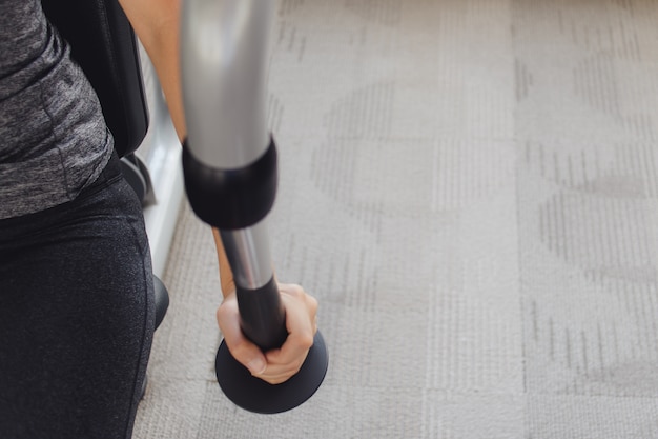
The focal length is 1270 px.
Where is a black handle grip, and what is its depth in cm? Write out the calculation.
Location: (263, 316)
Endpoints: (255, 290), (271, 348)
Span in pixels = sqrt((271 - 255)^2 + (348 - 290)^2) = 60 px
True span ≈ 5.0 cm
Depth = focal length * true span / span in pixels = 1270 * 5.0 / 60 = 105.8 cm
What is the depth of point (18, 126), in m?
1.307
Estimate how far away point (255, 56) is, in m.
0.832
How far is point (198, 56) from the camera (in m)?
0.824
